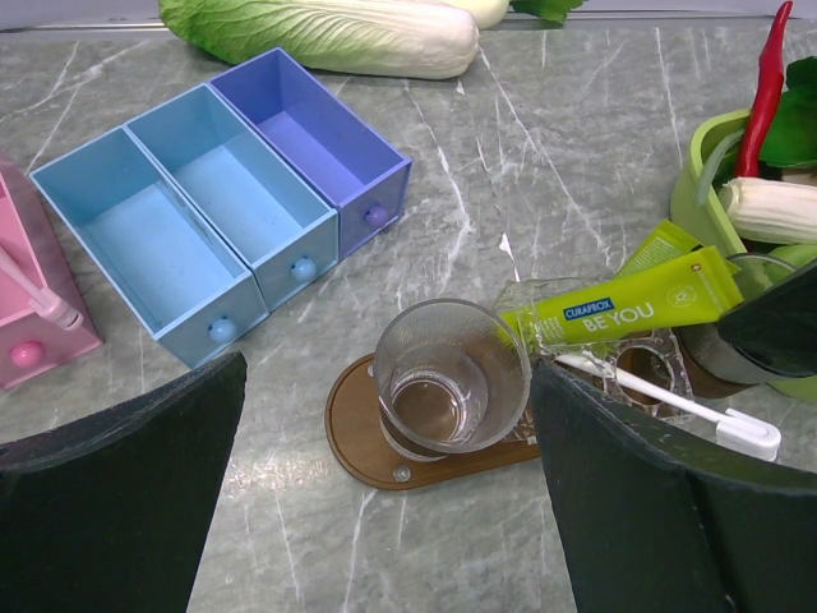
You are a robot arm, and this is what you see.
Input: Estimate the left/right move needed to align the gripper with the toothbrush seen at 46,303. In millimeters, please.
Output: left by 217
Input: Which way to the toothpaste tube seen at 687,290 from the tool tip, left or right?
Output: right
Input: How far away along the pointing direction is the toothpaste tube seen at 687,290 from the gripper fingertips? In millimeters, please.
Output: 94
